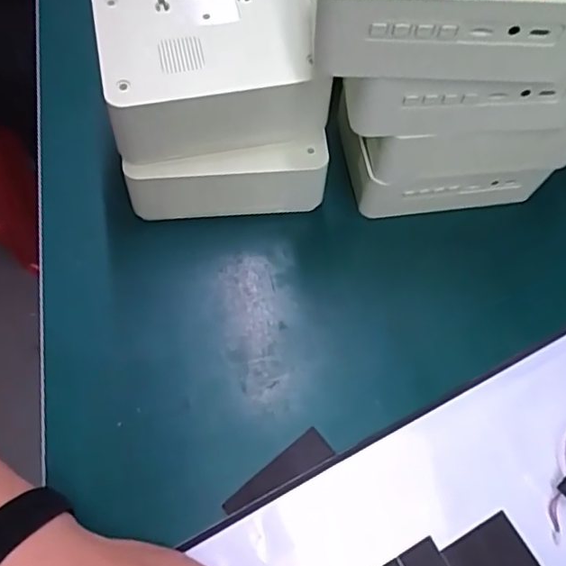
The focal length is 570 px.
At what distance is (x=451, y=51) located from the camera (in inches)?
11.35

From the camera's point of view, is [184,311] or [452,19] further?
[184,311]

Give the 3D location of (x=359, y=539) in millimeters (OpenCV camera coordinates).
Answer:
(45, 152, 344)

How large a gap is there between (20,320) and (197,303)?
93.0 cm

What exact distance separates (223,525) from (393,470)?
0.109 metres

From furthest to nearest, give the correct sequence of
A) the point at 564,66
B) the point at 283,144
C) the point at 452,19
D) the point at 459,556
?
the point at 283,144, the point at 459,556, the point at 564,66, the point at 452,19

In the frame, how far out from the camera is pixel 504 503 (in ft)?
1.175

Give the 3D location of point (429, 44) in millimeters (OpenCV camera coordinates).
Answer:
(72, -117, 284)

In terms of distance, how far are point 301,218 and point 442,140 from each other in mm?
123

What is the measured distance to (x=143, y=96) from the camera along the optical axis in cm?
32.7

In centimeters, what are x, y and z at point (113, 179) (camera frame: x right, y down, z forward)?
(-12.0, -7.3, 40.0)

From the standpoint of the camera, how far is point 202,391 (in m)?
0.375

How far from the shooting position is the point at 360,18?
271 millimetres

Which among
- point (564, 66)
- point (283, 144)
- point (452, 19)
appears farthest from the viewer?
point (283, 144)

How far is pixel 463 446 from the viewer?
0.370 m

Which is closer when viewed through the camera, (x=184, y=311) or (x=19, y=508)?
(x=19, y=508)

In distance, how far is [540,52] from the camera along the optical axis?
0.288 metres

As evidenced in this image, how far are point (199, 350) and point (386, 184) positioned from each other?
0.170 metres

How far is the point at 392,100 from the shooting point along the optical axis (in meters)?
0.322

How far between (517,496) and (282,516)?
0.145m

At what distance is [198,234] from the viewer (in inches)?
16.92

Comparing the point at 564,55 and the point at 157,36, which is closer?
the point at 564,55

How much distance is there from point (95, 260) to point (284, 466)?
196 mm
